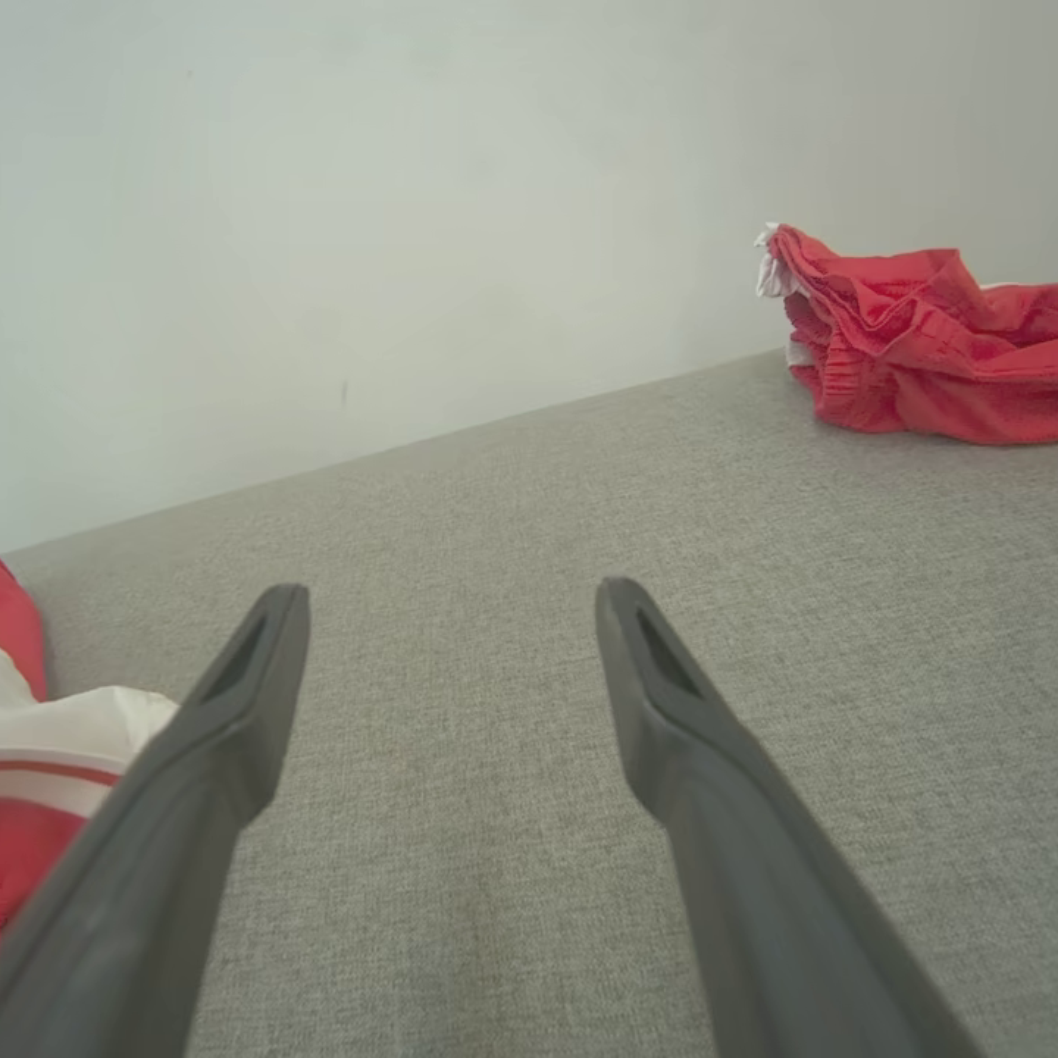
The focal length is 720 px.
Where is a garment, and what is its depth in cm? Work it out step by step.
Pixel: (1002, 365)
Edges: (990, 443), (1013, 285)
Size in the image = √((1013 − 990)² + (443 − 285)²) = 160 px
Real size ≈ 6.0 cm
Depth = focal length × real size ÷ size in the image = 720 × 6.0 ÷ 160 = 27.0 cm
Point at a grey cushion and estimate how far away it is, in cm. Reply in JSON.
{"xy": [1055, 648], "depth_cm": 19.3}
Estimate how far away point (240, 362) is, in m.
0.582
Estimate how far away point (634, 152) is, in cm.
50.8
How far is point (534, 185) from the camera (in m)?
0.519
